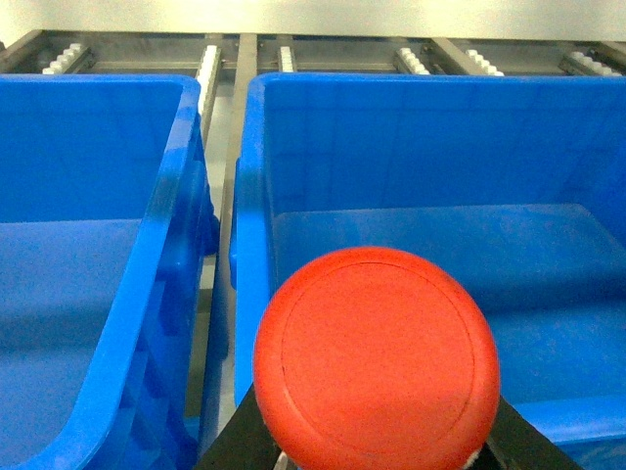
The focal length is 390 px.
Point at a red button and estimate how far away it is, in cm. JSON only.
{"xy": [377, 376], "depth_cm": 5.7}
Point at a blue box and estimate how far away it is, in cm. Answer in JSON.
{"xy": [110, 222], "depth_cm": 42.9}
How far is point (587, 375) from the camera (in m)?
0.342
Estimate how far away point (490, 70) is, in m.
0.830
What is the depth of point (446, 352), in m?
0.059
